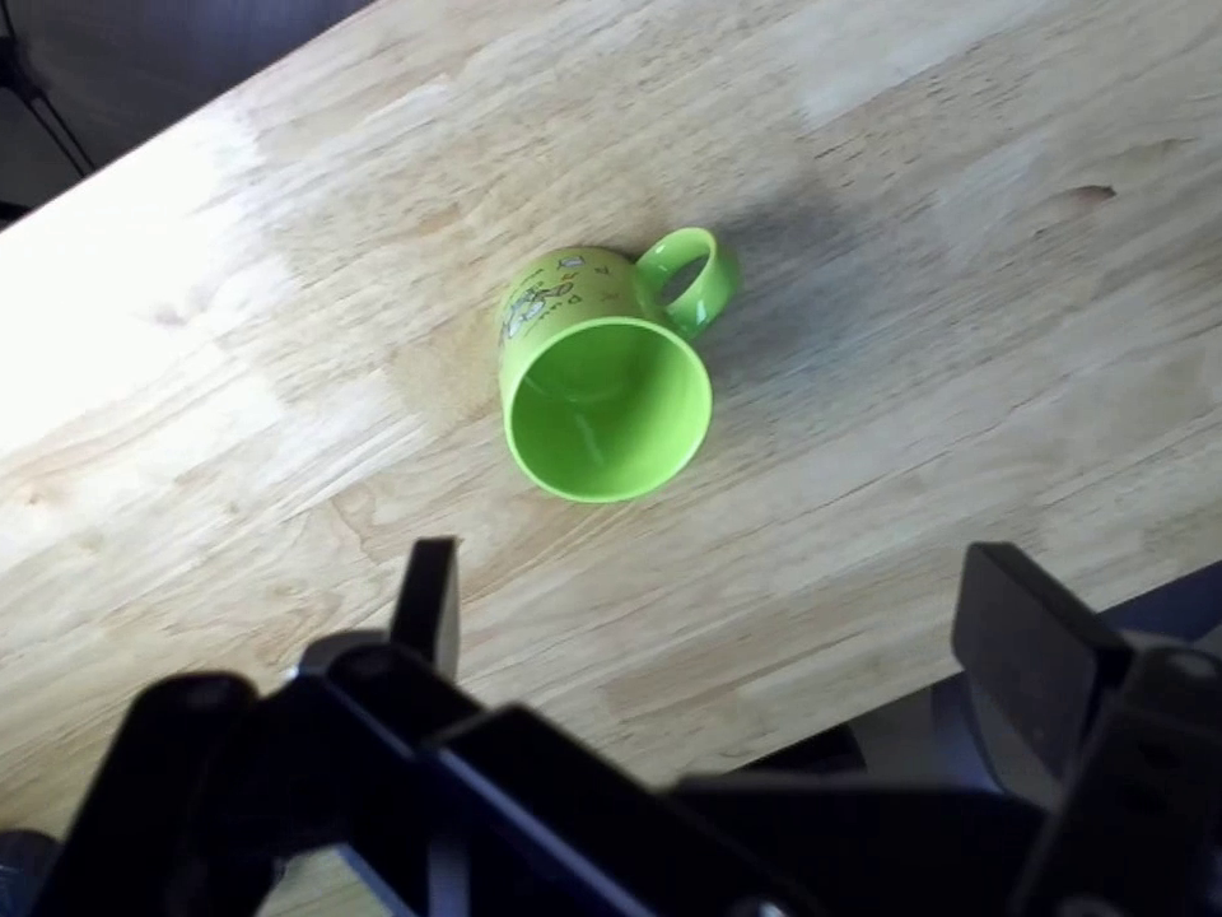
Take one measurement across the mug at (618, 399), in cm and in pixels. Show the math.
True span ≈ 11.6 cm
Opposite edges: (618, 251), (618, 502)
Apparent span = 502 - 251 = 251 px
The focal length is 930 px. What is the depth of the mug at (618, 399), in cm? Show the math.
Distance = focal length × true span / apparent span = 930 × 11.6 / 251 = 43.0 cm
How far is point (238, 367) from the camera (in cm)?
45.7
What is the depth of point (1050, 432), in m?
0.521
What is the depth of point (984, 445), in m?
0.521
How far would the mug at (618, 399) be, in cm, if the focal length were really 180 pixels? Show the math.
Distance = focal length × true span / apparent span = 180 × 11.6 / 251 = 8.3 cm
